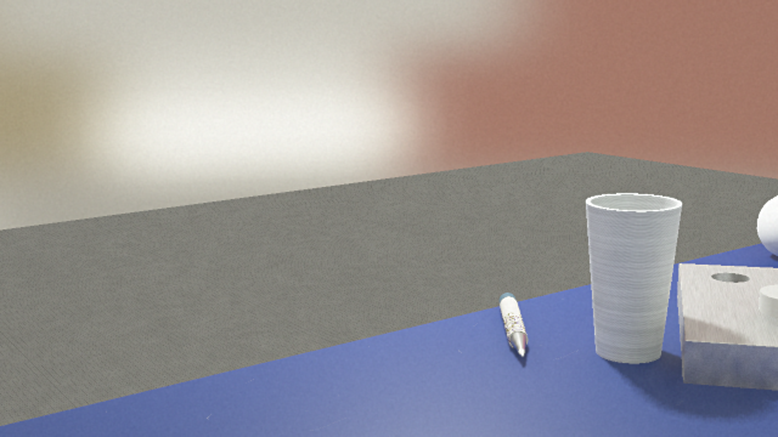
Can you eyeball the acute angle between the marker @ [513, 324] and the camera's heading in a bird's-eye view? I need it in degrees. 2
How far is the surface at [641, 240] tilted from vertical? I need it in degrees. 5
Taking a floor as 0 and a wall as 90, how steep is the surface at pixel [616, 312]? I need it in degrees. 85
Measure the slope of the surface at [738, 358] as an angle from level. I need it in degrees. 90
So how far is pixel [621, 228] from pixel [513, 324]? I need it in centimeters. 12
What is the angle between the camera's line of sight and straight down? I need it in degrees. 78
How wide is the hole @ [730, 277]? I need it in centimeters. 3
